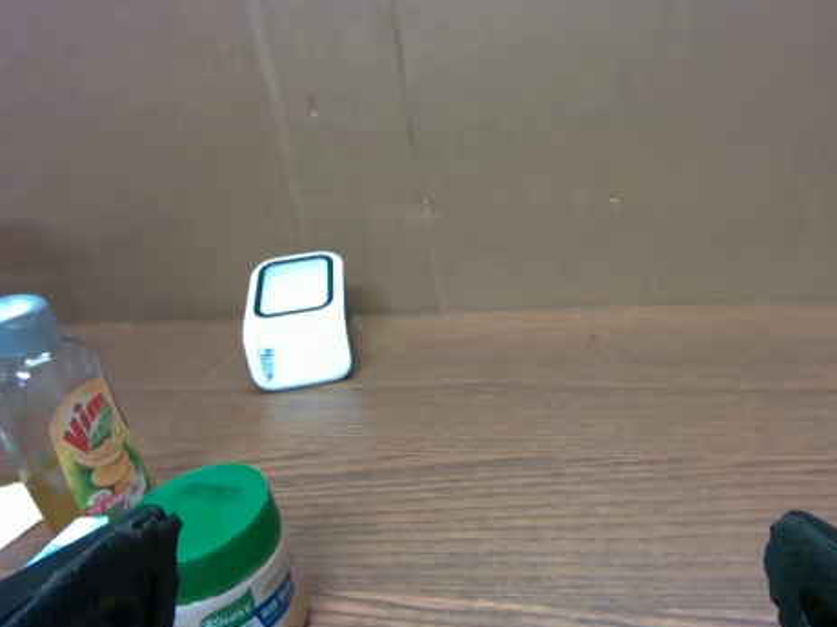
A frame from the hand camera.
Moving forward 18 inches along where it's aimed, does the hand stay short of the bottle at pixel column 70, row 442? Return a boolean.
false

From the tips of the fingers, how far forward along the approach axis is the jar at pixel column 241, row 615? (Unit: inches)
4.3 inches

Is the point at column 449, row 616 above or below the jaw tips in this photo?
below

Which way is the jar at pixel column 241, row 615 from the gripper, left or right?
left

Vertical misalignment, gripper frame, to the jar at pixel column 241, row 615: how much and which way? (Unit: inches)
6.0 inches down

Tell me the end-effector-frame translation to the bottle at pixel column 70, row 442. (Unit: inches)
9.2 inches left, 4.8 inches down and 7.6 inches forward

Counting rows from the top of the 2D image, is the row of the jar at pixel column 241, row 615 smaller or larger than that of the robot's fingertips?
larger

